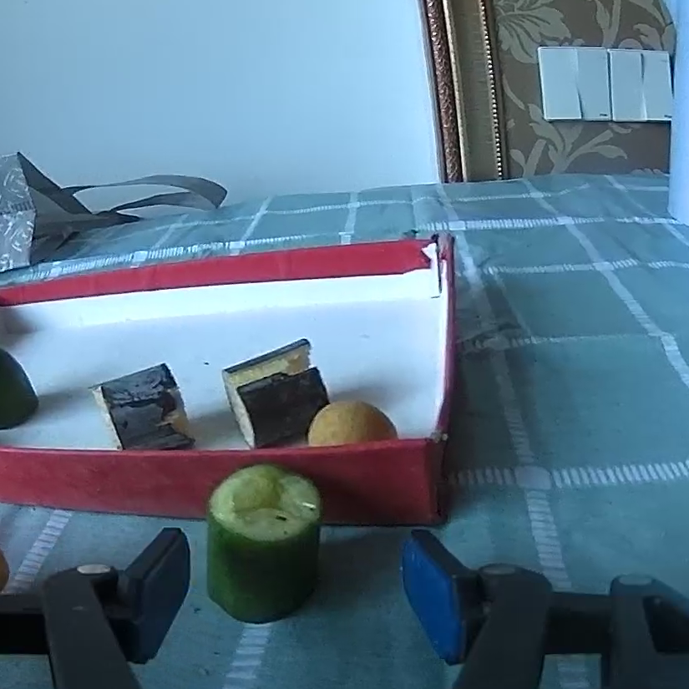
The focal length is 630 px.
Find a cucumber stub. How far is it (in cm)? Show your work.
Location: (264, 519)
Edges: (207, 544), (318, 544)
Apparent size = 318 - 207 = 111 px
Actual size ~ 2.9 cm
Distance from the camera = focal length * actual size / apparent size = 630 * 2.9 / 111 = 16.5 cm
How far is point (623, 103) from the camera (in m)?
0.606
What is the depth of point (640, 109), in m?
0.606
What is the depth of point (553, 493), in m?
0.201
